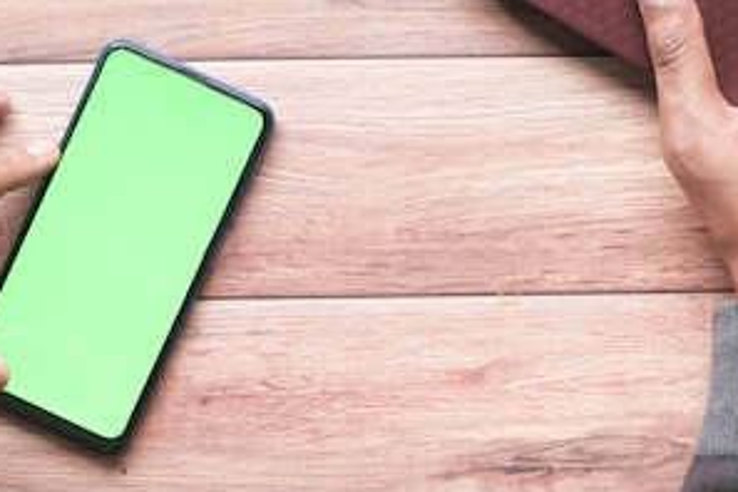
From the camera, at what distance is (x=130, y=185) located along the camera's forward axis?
35.9 inches

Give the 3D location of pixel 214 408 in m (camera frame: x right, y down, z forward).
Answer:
(-0.09, 0.10, 0.92)

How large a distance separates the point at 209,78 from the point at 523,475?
12.2 inches

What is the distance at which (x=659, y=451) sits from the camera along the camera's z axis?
93cm

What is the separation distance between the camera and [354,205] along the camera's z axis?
92 centimetres

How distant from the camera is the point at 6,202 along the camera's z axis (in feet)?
3.01

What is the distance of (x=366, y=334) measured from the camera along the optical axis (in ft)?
3.02

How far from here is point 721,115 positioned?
34.5 inches

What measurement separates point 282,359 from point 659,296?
24cm

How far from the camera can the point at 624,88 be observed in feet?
3.04

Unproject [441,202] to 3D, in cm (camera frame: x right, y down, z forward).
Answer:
(4, -3, 92)

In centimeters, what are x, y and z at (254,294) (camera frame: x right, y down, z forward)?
(-7, 3, 92)

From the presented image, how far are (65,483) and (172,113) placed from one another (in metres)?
0.24

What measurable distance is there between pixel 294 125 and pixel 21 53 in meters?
0.18

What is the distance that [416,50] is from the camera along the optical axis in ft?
3.03

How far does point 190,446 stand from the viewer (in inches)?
36.1

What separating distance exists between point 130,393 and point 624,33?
37cm

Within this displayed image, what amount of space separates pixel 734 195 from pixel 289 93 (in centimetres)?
27
